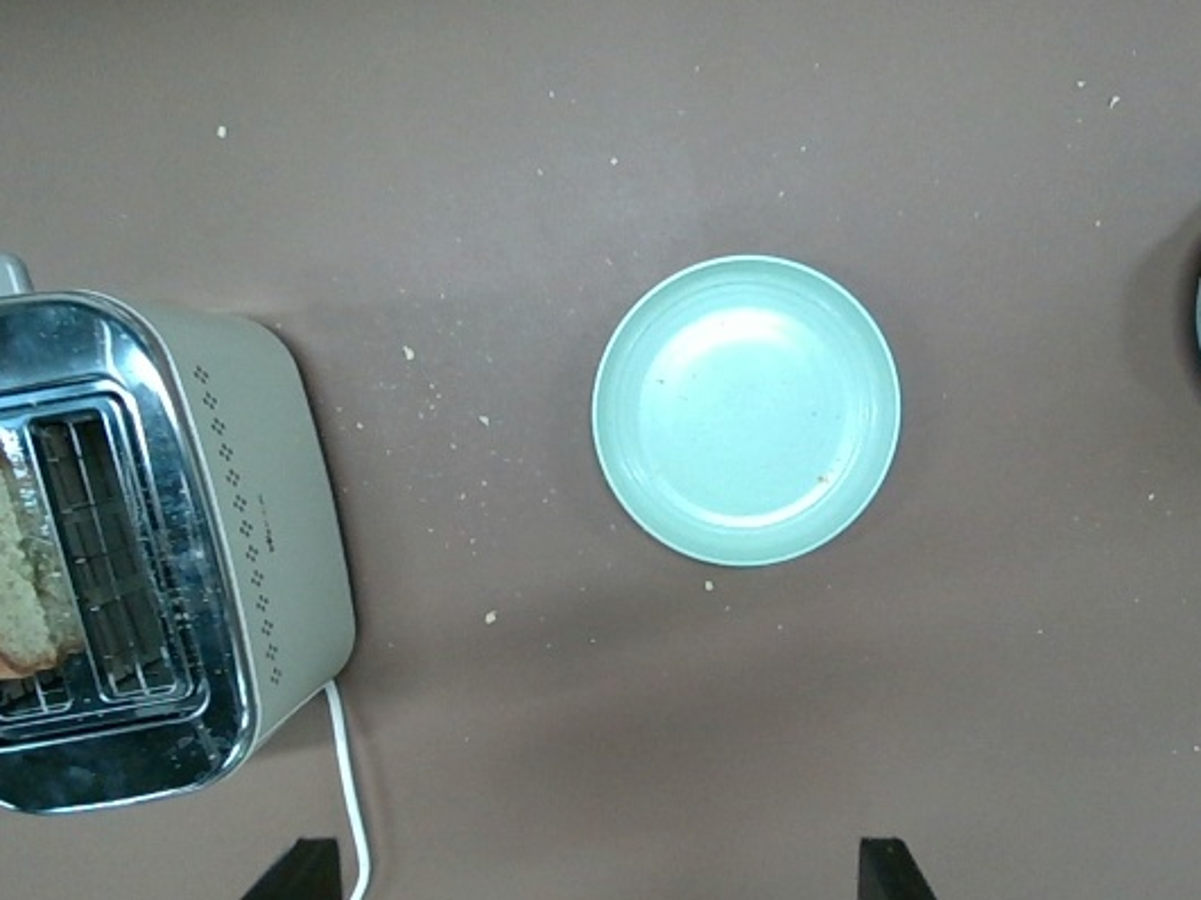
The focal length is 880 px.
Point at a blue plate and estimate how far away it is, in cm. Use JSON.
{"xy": [745, 403], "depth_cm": 58.4}
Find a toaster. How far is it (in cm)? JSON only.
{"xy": [157, 435], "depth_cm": 40.4}
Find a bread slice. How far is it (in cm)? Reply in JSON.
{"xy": [1, 600], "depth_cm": 38.8}
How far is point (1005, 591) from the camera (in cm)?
61.4
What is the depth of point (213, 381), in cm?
44.4
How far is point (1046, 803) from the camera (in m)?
0.64
